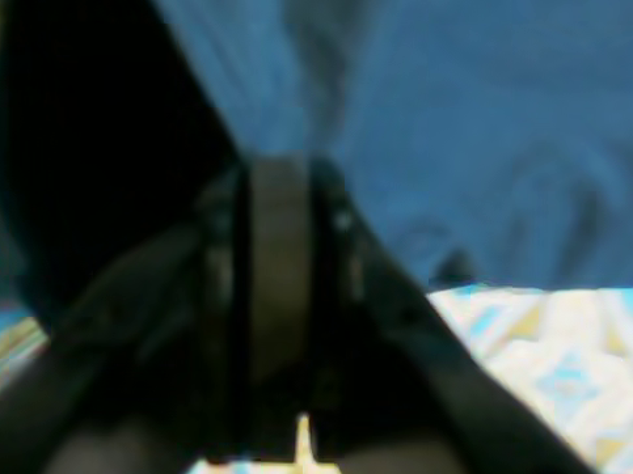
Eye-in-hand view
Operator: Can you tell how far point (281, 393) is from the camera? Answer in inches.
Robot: 4.2 in
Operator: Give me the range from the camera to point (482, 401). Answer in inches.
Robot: 2.9 in
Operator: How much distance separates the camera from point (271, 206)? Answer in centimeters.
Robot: 10.6 cm
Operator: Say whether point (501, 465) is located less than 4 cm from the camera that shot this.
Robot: Nope
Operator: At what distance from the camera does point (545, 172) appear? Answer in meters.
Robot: 0.301 m
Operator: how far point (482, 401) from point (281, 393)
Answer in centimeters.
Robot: 4.0 cm
